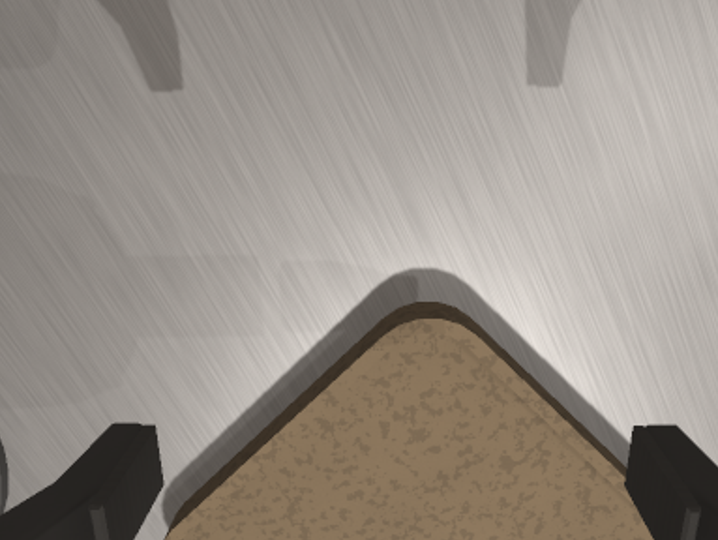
- distance camera the point at [437, 413]
Answer in mm.
- 185 mm
- How much is the distance from the tray near [420, 503] to the point at [409, 291]? Answer in mm.
- 71 mm
- Which is nearer in depth, the point at [377, 340] or the tray near [420, 503]?
- the point at [377, 340]
- The point at [381, 53] is how far from the camera? Answer in mm.
- 156 mm
- The point at [632, 304] — depth? Answer in mm.
- 175 mm
- How far away does the point at [77, 96] sit from the point where this was shot? Answer in mm.
- 163 mm
- Depth to the point at [409, 291], please. Answer in mm.
- 176 mm
- What's the depth to the point at [437, 171]? Answer in mm.
- 165 mm
